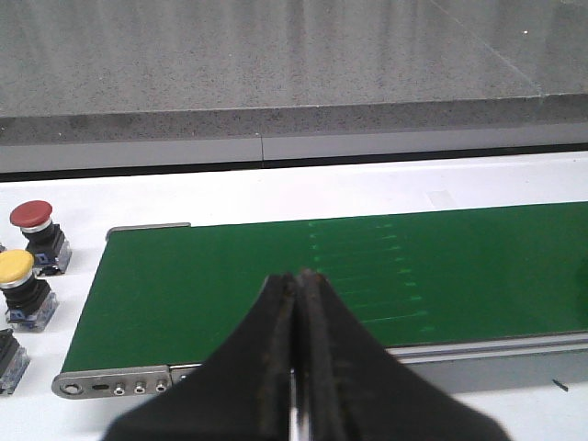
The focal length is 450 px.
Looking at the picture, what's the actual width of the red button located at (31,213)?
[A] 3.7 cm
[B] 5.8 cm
[A] 3.7 cm
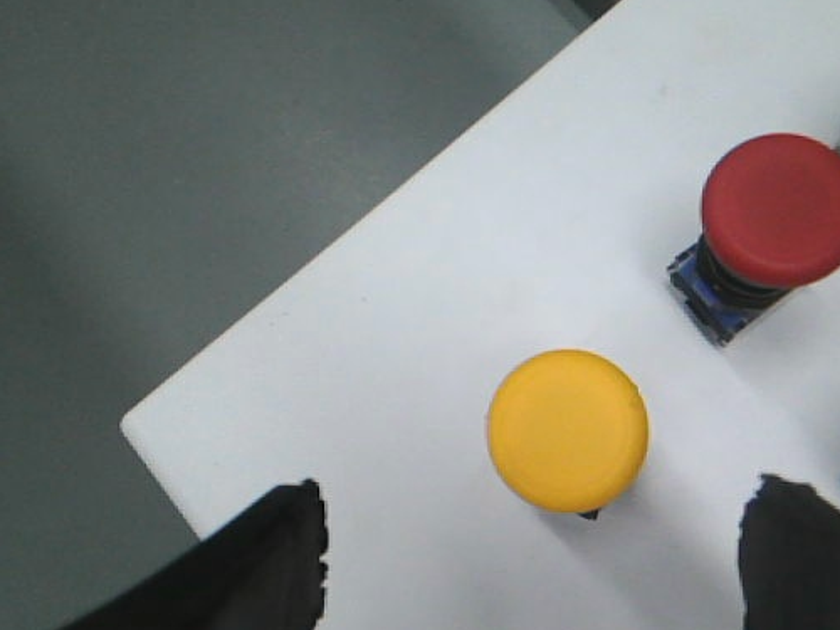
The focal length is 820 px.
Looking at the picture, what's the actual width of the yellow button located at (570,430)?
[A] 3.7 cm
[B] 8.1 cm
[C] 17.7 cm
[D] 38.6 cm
[A] 3.7 cm
